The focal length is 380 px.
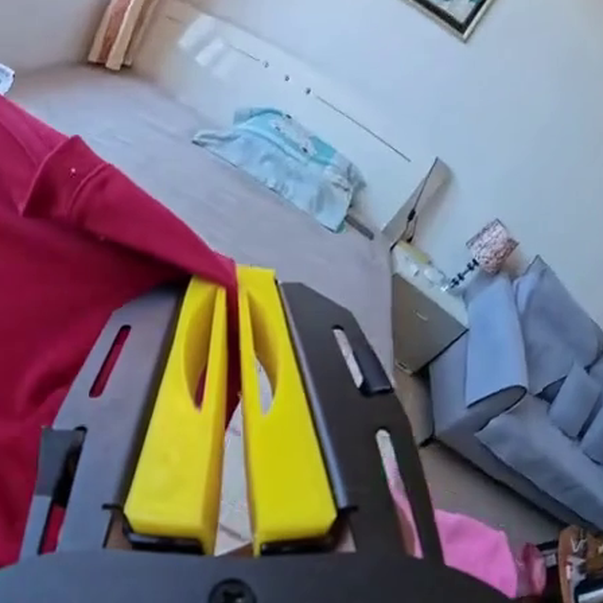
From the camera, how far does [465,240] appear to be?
2.350 meters

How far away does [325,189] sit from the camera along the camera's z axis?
188.4cm

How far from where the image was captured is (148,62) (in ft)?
6.659

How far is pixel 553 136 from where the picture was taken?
6.512 feet

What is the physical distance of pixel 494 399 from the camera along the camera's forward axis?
1696 millimetres

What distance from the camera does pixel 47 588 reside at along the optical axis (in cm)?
3.6

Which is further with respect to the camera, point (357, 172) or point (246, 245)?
point (357, 172)

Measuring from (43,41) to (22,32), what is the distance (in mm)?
160

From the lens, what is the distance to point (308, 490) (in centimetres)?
6.4

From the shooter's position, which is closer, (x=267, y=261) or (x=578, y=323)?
(x=267, y=261)

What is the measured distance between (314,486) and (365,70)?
238.7cm

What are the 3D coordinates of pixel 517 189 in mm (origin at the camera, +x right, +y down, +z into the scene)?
(1376, -705, 2159)

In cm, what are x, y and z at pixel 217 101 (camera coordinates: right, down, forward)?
(-48.5, -124.0, 212.2)

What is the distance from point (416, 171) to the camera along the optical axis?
219.8 cm

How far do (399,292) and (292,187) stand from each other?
820 mm

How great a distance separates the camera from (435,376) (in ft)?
7.106

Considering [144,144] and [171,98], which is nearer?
[144,144]

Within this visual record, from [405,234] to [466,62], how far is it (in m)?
1.127

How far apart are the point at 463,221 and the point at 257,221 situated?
1476mm

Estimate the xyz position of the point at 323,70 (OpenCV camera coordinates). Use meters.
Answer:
(0.167, -1.345, 2.005)

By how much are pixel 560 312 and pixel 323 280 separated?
1789mm
